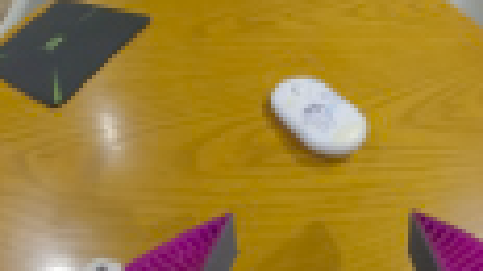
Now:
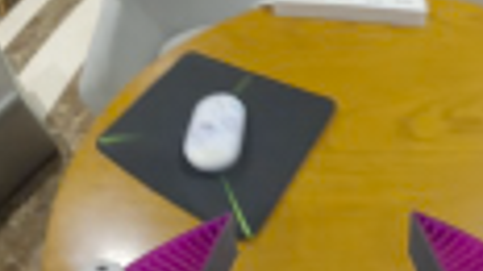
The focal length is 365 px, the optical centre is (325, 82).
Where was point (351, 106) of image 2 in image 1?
[163, 20]
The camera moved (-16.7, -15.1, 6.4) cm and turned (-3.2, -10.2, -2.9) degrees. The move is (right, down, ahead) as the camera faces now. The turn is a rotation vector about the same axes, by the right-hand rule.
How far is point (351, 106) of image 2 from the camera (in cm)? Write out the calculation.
In image 1: (163, 20)
Lens distortion: too large to triangulate
Estimated depth ≈ 43.3 cm
